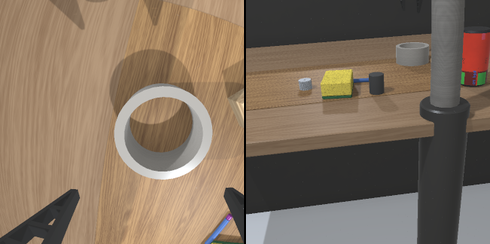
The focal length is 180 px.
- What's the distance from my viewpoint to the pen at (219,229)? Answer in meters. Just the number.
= 0.239
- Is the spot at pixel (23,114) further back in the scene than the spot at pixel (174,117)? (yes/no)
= yes
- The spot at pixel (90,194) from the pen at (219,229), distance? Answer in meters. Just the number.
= 0.219
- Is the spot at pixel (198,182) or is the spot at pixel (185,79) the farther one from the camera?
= spot at pixel (198,182)
